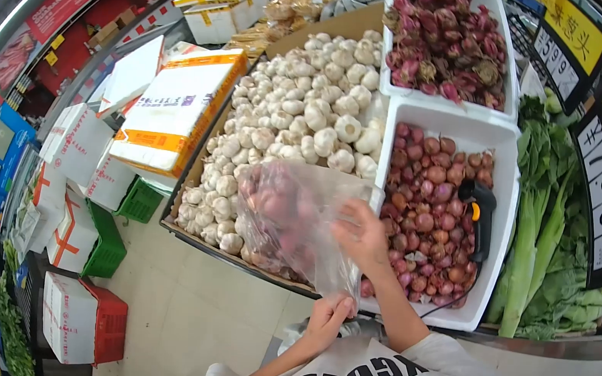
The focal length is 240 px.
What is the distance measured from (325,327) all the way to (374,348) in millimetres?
88

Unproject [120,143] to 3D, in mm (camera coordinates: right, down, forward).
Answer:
(-704, -178, 715)

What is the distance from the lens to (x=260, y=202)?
17.10 inches

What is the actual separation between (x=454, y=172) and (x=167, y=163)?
740mm

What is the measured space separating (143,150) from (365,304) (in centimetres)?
78.2

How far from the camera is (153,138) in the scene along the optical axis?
677 millimetres

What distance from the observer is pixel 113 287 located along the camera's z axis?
155.7cm

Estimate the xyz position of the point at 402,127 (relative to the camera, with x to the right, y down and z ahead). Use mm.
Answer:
(225, -135, 479)

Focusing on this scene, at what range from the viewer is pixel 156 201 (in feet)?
5.50

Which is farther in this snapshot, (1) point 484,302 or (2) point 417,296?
(2) point 417,296

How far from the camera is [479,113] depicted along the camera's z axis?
33.3 centimetres

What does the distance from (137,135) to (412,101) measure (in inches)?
34.64

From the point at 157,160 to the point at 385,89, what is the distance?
64.2 cm

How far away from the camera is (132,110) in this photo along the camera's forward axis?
78.5cm

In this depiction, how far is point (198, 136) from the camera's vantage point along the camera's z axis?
70.4 cm

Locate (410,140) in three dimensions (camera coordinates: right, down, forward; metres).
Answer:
(0.250, -0.109, 0.495)

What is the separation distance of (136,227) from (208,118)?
159.4 cm

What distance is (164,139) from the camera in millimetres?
663

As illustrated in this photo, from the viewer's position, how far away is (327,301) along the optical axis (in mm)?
293
